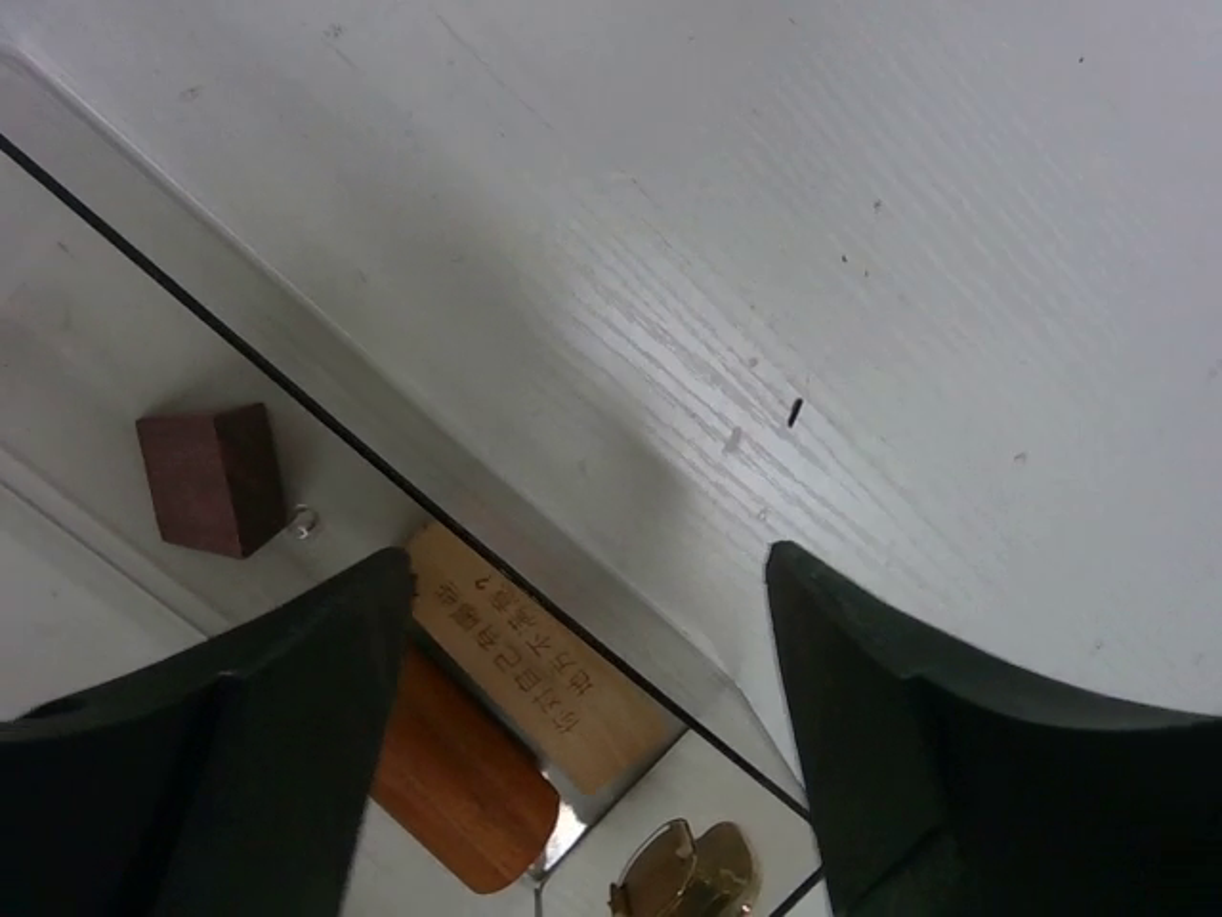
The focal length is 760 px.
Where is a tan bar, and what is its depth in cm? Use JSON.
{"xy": [543, 690], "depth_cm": 17.9}
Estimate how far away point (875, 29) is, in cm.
17.4
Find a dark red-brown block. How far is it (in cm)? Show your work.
Location: (209, 476)
Edge pixels: (201, 413), (233, 558)
Apparent span = √((233 − 201)² + (558 − 413)²) = 148 px
Real span ≈ 3.1 cm
Distance = focal length × real span / apparent span = 760 × 3.1 / 148 = 15.9 cm
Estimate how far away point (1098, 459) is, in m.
0.200
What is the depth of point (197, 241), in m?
0.165
